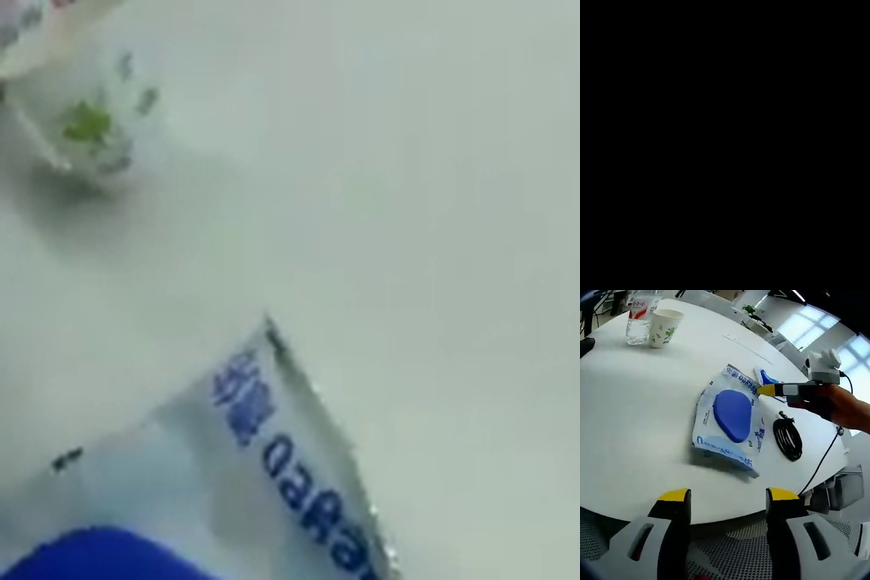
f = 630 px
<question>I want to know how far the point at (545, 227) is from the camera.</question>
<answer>188 mm</answer>
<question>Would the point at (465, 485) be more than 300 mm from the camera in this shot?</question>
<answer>no</answer>
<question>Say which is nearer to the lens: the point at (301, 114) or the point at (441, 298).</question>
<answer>the point at (441, 298)</answer>
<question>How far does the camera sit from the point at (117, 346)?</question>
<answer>224 mm</answer>
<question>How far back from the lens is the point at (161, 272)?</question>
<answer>242 mm</answer>
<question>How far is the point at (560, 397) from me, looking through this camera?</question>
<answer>150 mm</answer>
